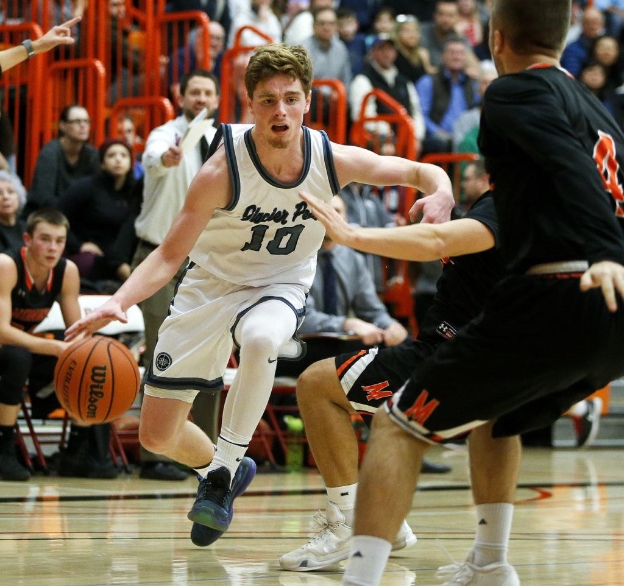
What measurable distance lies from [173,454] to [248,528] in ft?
3.77

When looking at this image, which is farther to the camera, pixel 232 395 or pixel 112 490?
pixel 112 490

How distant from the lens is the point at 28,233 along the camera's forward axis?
1419 cm

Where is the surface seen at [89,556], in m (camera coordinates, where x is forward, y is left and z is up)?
(8.23, 0.90, -1.07)

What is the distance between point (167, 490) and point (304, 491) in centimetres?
91

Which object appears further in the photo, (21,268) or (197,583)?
(21,268)

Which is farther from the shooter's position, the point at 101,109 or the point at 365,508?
the point at 101,109

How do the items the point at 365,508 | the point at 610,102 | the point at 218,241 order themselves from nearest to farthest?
the point at 365,508
the point at 218,241
the point at 610,102

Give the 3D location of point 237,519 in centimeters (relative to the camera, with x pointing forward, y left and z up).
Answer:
(1091, 40, -122)

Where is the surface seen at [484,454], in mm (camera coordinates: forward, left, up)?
(6891, -589, -550)

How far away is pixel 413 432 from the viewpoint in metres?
5.87

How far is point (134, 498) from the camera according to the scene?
39.8 feet

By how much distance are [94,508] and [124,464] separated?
3.66 metres

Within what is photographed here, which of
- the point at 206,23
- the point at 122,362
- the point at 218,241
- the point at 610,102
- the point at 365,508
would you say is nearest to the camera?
the point at 365,508

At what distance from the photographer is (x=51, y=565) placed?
7.77m

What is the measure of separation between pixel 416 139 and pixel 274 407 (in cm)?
824

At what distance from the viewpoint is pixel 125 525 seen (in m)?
9.97

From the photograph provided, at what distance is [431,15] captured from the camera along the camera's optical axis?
94.1 feet

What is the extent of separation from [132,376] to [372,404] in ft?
13.6

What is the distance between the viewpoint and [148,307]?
13.9m

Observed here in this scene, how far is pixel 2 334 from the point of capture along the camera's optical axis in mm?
13586

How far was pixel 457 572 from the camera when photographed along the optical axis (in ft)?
23.2

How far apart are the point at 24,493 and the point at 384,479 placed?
683cm
